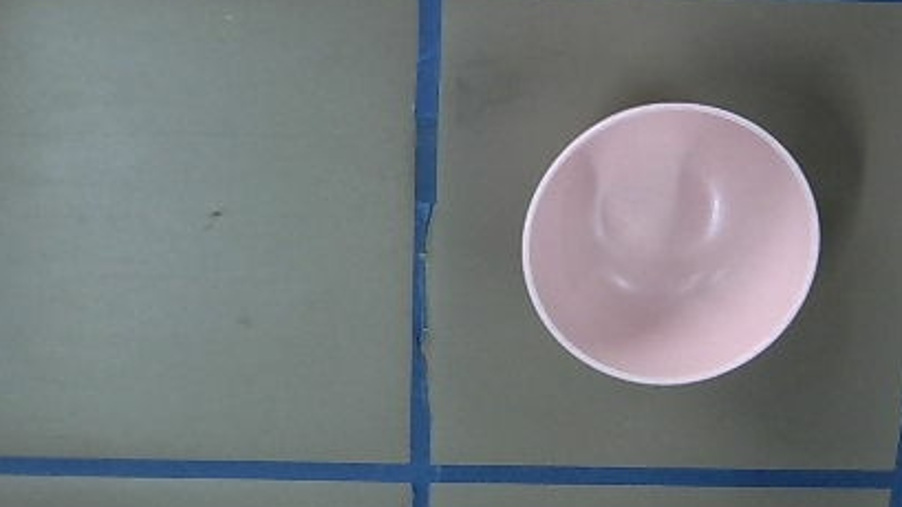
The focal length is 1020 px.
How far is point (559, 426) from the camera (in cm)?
49.0
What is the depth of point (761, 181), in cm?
42.9
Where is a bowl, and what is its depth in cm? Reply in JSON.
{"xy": [673, 219], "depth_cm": 46.1}
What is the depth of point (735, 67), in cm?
44.7
